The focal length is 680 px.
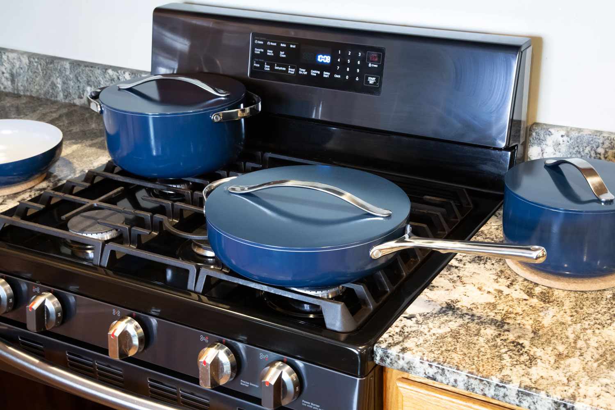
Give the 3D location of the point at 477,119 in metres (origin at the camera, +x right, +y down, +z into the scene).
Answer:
(0.30, -0.15, 1.21)

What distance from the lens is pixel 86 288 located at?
1034 mm

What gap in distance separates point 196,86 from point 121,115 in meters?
0.18

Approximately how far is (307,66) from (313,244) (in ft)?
1.86

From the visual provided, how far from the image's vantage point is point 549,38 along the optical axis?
48.1 inches

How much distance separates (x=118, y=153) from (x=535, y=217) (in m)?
0.72

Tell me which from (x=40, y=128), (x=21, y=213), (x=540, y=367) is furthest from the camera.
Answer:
(x=40, y=128)

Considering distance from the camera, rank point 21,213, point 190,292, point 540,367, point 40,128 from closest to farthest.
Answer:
point 540,367, point 190,292, point 21,213, point 40,128

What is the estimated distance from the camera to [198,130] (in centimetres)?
120

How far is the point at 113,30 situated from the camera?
1.69 metres

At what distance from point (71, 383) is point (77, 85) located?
960mm

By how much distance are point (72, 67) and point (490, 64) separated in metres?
1.09

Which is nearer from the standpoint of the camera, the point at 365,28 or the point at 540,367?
the point at 540,367

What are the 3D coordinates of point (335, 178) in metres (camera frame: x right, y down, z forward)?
(0.04, -0.04, 1.07)

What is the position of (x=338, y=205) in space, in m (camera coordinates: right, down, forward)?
(0.04, 0.00, 0.98)

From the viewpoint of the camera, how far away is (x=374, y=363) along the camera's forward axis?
0.87m

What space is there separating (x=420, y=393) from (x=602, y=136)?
62 cm

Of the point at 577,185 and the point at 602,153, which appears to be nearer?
the point at 577,185

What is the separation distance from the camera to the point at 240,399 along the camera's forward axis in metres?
0.96

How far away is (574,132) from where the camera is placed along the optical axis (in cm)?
123

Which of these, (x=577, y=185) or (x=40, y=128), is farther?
(x=40, y=128)

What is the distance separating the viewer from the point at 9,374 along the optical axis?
1243 mm

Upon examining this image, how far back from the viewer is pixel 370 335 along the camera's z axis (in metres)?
0.86
